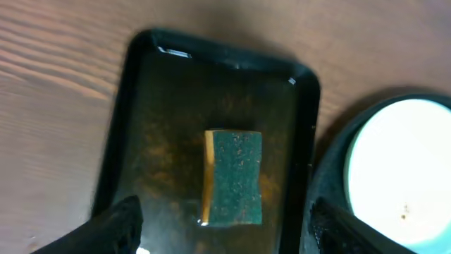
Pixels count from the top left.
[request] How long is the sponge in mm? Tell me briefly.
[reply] Maybe 89 mm.
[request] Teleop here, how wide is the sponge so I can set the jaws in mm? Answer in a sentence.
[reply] I'd say 53 mm.
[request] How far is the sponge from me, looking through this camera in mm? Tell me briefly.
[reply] Depth: 215 mm.
